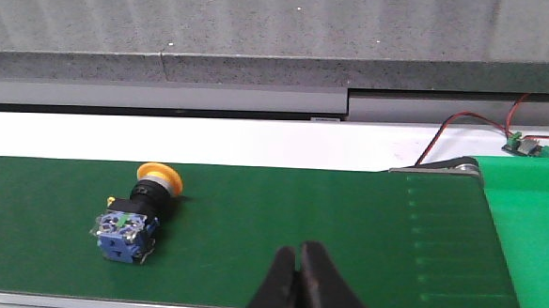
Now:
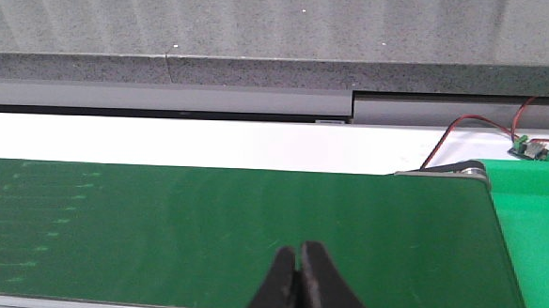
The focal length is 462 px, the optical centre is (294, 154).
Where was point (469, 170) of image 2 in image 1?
[462, 166]
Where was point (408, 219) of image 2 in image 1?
[402, 215]
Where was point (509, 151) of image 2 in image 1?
[503, 148]
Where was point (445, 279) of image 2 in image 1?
[438, 274]
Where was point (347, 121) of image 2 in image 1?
[342, 119]
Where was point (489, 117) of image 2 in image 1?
[483, 114]
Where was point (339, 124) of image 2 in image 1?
[335, 122]
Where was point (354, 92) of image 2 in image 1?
[349, 90]
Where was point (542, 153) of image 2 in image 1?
[536, 149]
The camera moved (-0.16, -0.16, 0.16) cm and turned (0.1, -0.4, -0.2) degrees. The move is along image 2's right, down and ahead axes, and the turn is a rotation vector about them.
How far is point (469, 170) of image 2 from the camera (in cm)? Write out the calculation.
Match in image 1: (462, 166)
Lens distortion: small
Corrected for the turn = (462, 166) rotated by (-0.1, 0.4, 0.2) degrees = (466, 167)
Disparity in x = 466 − 469 = -3 px, too small to triangulate
Depth by eye ≈ 40.9 cm
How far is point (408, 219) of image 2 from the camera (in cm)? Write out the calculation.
Match in image 1: (402, 215)
Lens distortion: small
Corrected for the turn = (402, 215) rotated by (-0.1, 0.4, 0.2) degrees = (405, 216)
Disparity in x = 405 − 408 = -3 px, too small to triangulate
Depth by eye ≈ 36.6 cm
